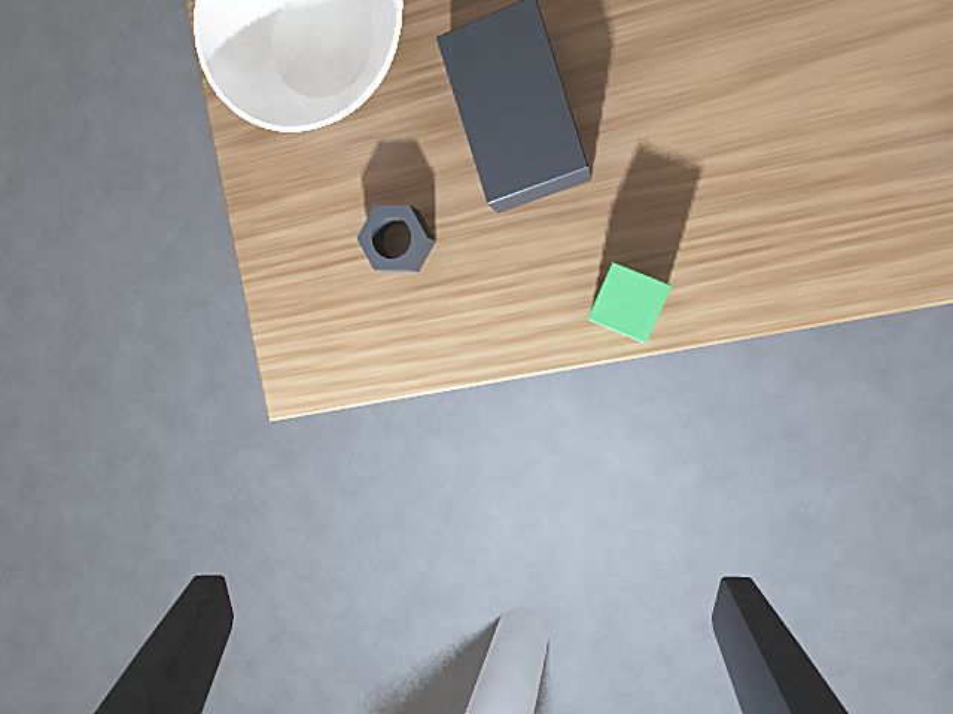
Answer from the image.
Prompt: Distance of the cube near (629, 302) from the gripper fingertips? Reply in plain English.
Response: My estimate: 26.2 centimetres.

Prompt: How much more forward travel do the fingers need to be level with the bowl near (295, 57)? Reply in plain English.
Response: 37.3 centimetres forward.

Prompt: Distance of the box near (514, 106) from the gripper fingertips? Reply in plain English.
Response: Estimated at 30.1 centimetres.

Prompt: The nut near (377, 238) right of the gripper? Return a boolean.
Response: false

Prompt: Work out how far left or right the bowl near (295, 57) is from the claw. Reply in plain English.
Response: Looks like 11.4 centimetres to the left.

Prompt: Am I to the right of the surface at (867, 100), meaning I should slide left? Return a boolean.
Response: false

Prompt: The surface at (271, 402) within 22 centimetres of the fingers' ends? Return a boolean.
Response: false

